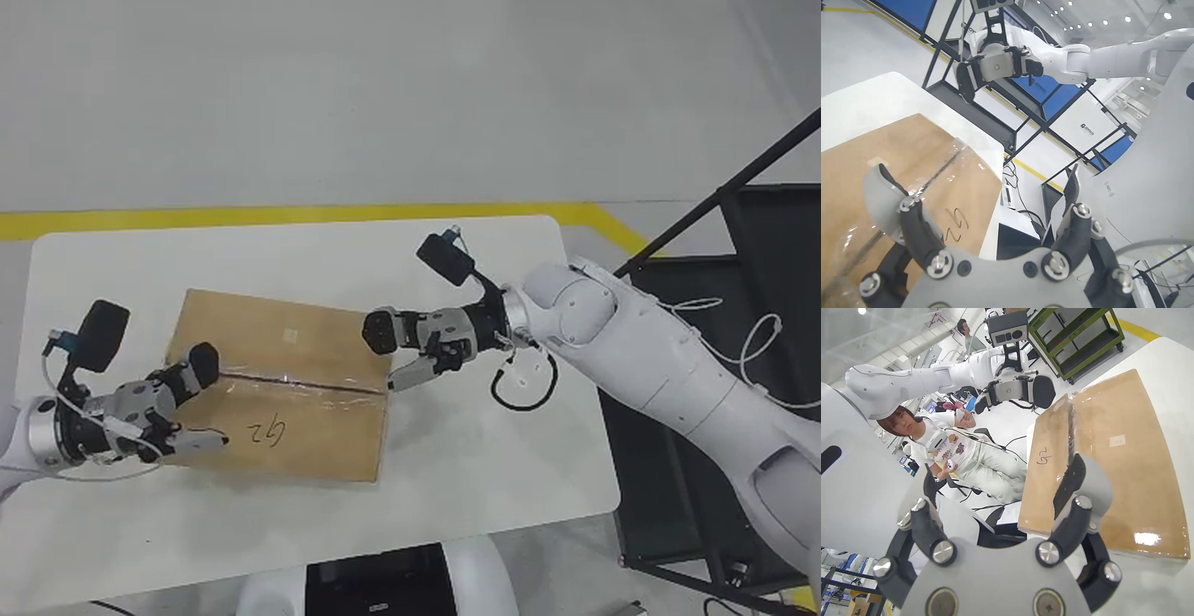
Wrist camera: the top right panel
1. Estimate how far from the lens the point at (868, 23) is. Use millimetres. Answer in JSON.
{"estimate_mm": 1810}
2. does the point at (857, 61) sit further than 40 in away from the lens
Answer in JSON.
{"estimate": true}
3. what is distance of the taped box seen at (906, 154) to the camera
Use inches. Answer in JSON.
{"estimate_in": 9.0}
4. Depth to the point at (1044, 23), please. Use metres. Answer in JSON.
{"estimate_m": 4.414}
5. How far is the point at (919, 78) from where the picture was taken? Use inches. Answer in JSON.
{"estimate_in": 70.5}
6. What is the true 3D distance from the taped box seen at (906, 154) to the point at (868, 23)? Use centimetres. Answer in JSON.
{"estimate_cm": 289.4}
